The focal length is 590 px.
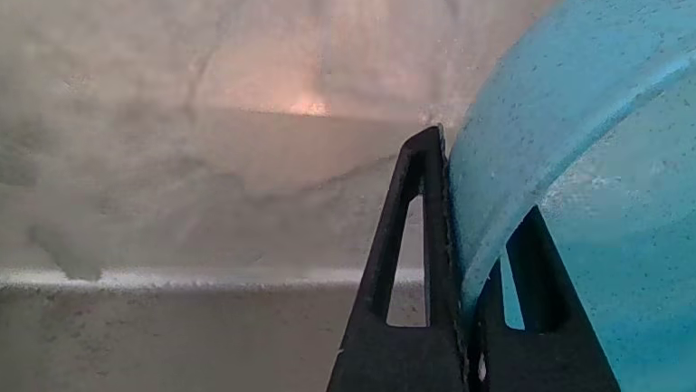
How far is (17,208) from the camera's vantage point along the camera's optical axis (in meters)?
0.354

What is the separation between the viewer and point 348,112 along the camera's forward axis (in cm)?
37.7

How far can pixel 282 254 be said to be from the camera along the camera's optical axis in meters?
0.400

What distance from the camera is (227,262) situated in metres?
0.392

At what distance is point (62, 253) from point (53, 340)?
55mm

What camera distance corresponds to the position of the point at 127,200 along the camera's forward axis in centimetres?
36.6

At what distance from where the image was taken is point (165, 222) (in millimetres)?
376

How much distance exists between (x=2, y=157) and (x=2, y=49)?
61 millimetres

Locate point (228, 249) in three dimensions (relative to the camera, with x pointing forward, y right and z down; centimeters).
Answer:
(39.0, -7.6, 3.4)

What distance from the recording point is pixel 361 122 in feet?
1.251

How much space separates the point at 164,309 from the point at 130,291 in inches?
1.03

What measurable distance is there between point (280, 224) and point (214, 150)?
0.218 ft

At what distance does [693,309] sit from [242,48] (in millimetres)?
268

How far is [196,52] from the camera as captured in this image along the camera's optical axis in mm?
341

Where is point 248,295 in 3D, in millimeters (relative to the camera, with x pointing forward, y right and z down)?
(381, -62, 63)

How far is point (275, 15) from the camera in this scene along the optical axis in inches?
13.50

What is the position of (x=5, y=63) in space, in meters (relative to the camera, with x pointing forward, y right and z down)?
(0.322, -0.180, -0.070)

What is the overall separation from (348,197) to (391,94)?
0.250 ft
